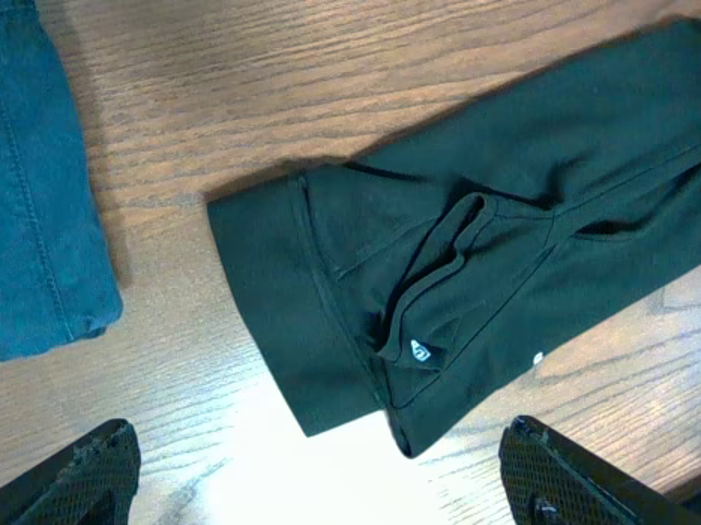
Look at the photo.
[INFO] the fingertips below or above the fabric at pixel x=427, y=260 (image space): below
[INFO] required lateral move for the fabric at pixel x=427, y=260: right
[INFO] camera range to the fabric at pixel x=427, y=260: 0.37m
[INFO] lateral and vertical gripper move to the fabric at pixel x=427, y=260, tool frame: right 0.08m, down 0.08m
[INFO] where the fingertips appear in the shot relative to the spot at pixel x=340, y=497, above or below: above
